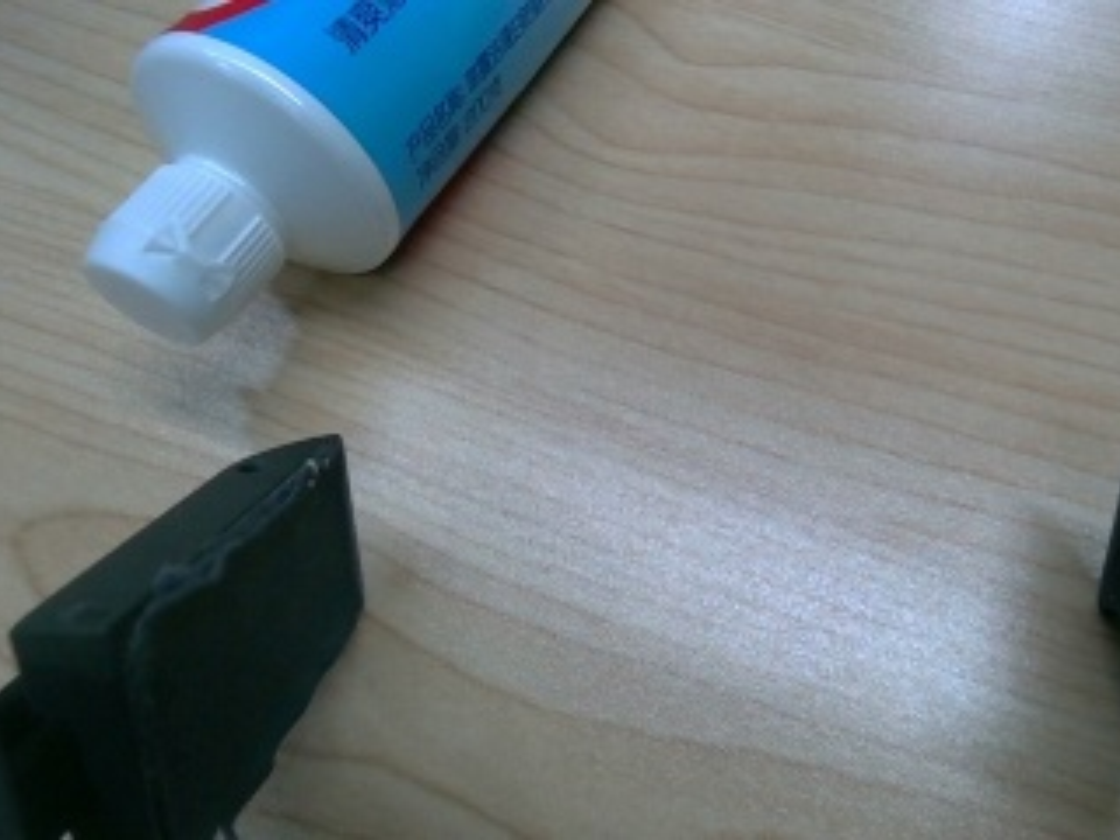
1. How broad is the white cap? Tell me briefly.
Somewhere near 21 mm.
